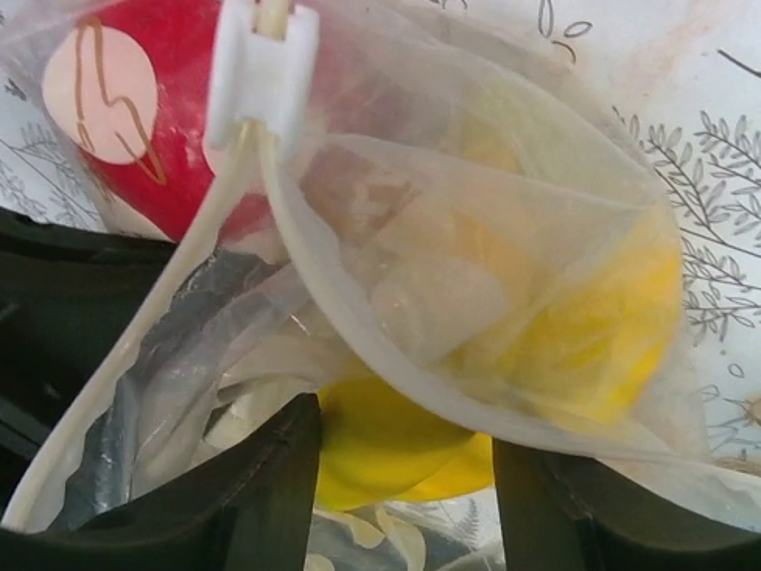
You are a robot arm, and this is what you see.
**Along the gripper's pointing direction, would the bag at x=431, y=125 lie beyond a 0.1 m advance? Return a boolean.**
False

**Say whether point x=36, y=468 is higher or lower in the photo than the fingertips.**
Lower.

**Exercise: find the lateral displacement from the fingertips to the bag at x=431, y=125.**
0.006 m right.

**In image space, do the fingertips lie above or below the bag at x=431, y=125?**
Below.

